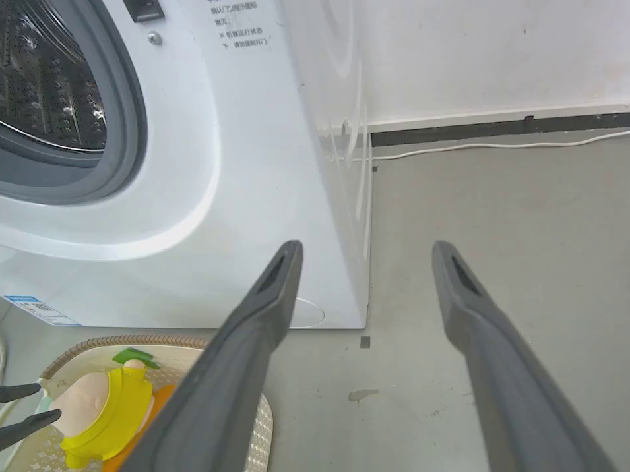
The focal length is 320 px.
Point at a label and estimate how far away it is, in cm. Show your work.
Position in the image: (236, 14)
Endpoints: (214, 25), (266, 19)
Span in pixels = √((266 - 214)² + (25 - 19)²) = 52 px
Physical span ≈ 3.3 cm
Depth = focal length × physical span / span in pixels = 320 × 3.3 / 52 = 20.3 cm
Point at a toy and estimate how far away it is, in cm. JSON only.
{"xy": [110, 405], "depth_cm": 38.9}
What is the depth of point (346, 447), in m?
0.441
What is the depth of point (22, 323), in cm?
65.5
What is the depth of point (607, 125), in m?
0.764
